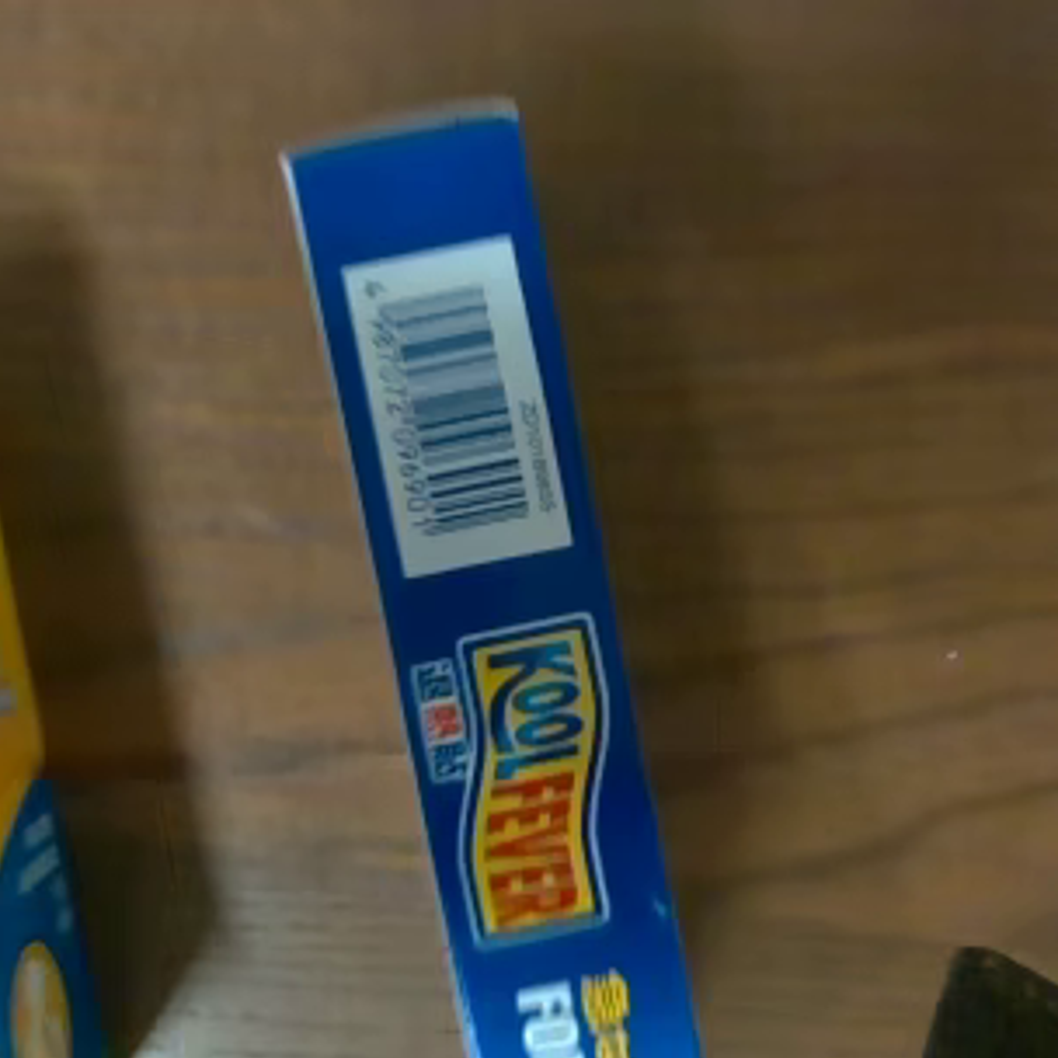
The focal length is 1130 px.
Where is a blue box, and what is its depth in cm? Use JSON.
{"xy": [415, 196], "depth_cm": 12.2}
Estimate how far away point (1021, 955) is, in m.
0.224
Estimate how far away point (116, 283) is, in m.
0.222
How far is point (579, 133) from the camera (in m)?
0.221
